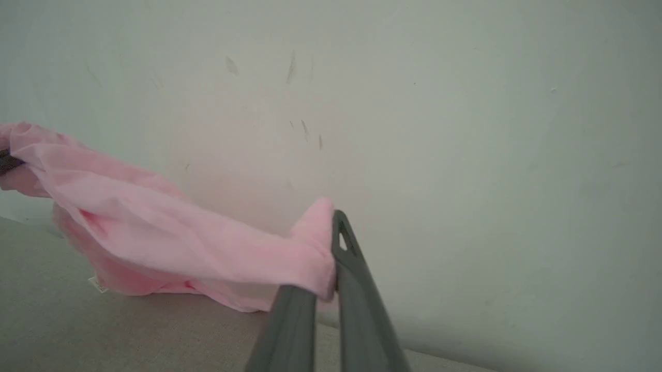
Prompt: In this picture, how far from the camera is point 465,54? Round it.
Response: About 20 centimetres.

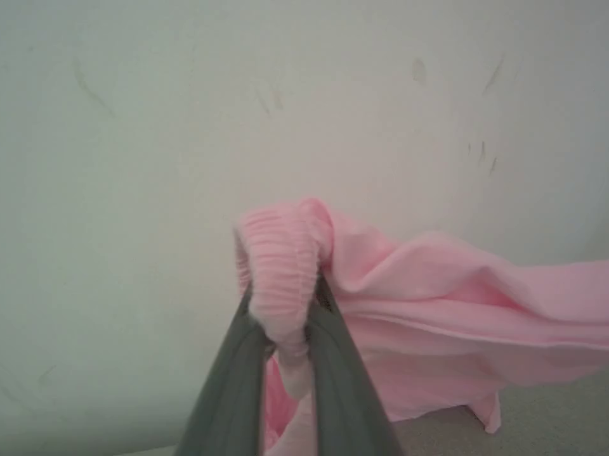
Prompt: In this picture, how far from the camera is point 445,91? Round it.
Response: About 29 centimetres.

